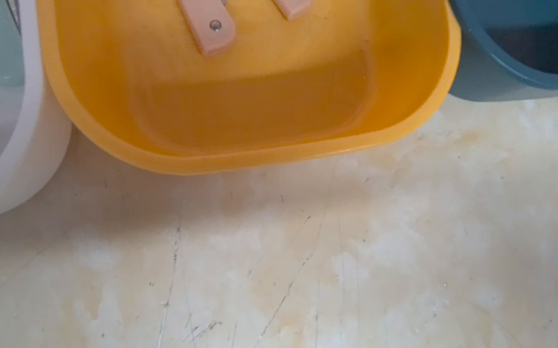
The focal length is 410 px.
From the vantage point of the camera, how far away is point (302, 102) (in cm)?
21.9

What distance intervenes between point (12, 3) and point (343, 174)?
18.4 cm

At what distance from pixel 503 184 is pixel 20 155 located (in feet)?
0.781

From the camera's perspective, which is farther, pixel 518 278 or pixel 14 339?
pixel 518 278

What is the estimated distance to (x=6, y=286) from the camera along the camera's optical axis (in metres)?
0.194

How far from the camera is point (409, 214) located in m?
0.224

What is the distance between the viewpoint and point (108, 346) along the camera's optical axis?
19.7cm

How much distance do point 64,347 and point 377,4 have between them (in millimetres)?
225

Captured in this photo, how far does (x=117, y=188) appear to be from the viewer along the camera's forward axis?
20.5cm

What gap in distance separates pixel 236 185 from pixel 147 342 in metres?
0.081

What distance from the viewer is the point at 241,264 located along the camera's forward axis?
0.687 feet

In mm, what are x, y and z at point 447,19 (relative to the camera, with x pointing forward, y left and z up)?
(166, -72, 61)

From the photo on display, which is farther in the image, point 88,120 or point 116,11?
point 116,11

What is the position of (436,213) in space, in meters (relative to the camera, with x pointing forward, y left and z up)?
(0.226, -0.089, -0.020)

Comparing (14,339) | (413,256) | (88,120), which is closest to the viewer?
(88,120)

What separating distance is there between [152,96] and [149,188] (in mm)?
43

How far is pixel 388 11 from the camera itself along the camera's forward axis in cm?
21.1

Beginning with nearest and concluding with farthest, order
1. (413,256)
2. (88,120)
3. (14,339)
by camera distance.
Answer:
(88,120) < (14,339) < (413,256)

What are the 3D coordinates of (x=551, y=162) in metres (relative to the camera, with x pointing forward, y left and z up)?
(0.239, -0.166, 0.007)

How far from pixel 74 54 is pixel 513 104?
23.6cm

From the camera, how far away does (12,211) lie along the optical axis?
0.198 meters

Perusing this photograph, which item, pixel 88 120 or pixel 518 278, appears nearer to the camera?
pixel 88 120

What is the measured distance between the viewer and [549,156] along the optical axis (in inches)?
9.43
